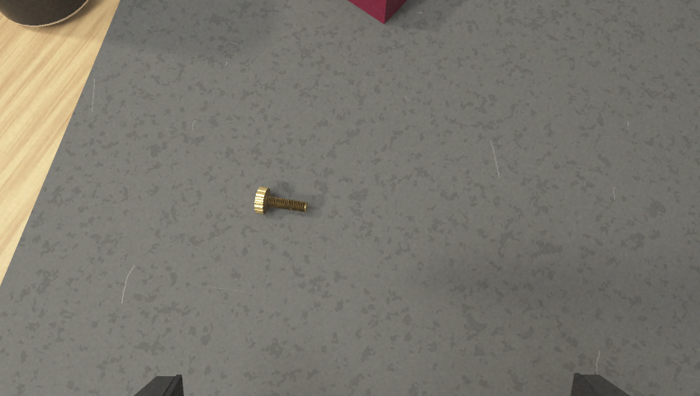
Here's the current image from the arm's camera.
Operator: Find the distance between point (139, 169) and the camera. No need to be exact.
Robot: about 20cm
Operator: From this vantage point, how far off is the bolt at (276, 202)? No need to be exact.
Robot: about 18cm
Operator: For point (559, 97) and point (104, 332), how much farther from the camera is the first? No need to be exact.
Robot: about 3cm
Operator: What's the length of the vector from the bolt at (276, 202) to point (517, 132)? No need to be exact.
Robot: about 12cm
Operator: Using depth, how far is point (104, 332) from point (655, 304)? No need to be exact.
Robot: about 23cm
